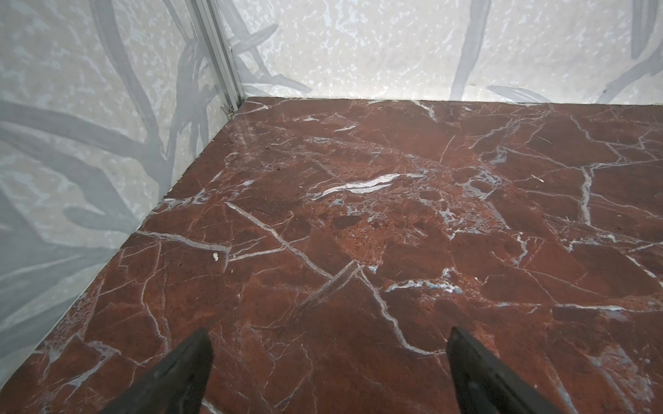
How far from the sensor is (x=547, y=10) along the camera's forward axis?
30.8 cm

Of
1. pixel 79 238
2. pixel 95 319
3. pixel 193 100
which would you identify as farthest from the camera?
pixel 193 100

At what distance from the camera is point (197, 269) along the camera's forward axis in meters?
0.207

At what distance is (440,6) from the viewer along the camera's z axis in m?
0.323

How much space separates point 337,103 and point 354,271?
0.278 metres

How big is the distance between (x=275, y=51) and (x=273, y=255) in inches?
13.30

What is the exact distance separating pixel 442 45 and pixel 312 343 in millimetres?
401

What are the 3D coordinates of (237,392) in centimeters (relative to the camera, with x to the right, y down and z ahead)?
(-5.9, 10.8, 15.0)

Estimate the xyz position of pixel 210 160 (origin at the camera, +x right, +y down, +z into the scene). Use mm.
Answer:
(-156, -55, 307)

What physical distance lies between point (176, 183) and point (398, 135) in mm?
280

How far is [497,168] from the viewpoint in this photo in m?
0.265

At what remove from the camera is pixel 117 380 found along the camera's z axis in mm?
158

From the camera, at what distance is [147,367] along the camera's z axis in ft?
0.530

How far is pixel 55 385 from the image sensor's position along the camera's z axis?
0.158 metres

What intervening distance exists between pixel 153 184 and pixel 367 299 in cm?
31.2

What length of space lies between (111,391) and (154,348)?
0.093 feet

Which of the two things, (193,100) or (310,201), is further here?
(193,100)

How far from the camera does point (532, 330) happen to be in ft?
0.532

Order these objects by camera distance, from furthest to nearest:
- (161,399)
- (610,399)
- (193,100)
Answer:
(193,100) > (610,399) > (161,399)

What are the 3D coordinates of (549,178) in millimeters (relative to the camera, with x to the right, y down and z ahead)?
(224, -28, 250)

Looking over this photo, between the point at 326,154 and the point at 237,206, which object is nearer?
the point at 237,206

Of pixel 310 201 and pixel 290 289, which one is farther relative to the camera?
pixel 310 201

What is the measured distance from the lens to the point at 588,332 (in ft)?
0.525
